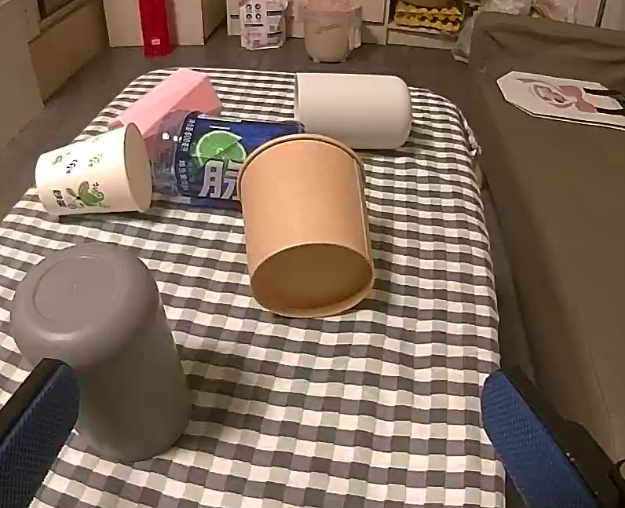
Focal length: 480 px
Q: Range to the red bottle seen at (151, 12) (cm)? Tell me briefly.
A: 173.5 centimeters, roughly.
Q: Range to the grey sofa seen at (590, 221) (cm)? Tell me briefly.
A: 71.6 centimeters, roughly.
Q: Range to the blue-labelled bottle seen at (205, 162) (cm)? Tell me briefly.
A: 34.1 centimeters, roughly.
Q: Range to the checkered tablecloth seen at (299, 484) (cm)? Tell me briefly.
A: 22.7 centimeters, roughly.
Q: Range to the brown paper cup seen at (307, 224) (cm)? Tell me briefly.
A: 26.4 centimeters, roughly.
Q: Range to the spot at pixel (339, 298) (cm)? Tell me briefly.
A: 30.5 centimeters, roughly.
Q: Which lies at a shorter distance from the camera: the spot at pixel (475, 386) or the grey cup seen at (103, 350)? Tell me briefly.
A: The grey cup seen at (103, 350) sits closer.
